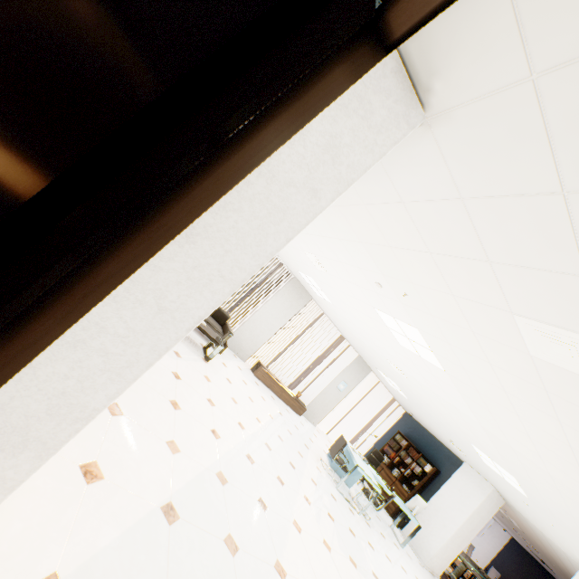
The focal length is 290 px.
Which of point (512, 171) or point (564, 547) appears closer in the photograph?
point (512, 171)

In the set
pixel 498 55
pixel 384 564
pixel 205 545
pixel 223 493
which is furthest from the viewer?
pixel 384 564

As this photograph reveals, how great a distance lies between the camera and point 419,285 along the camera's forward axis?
2.91 m

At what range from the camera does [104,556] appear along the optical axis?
5.75 feet

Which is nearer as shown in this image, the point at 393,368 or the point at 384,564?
the point at 384,564

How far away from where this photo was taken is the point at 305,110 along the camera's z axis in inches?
30.3

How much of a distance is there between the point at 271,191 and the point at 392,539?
9749 millimetres

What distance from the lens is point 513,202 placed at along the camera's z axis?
1454 mm

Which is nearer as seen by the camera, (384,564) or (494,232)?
(494,232)

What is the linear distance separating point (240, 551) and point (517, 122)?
3.77m

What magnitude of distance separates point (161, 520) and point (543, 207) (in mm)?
3238

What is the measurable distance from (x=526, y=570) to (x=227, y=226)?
2348 cm

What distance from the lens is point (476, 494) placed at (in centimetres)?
856

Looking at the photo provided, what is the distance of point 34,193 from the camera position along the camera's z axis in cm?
68

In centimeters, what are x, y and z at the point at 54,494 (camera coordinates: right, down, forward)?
(-145, 127, 179)

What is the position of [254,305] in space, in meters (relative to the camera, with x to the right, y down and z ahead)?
(-1.12, 0.51, 9.33)

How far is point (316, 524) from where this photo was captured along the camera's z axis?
451 centimetres

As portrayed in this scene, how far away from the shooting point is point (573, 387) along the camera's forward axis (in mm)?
2162

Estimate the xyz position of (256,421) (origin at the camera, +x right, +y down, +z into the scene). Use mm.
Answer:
(-671, 2675, 5883)

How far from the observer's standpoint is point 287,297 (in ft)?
30.0

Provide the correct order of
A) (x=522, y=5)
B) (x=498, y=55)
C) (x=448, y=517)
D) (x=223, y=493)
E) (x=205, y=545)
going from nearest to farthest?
1. (x=522, y=5)
2. (x=498, y=55)
3. (x=205, y=545)
4. (x=223, y=493)
5. (x=448, y=517)

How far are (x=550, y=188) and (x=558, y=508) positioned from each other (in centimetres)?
637

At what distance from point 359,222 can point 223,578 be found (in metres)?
3.31
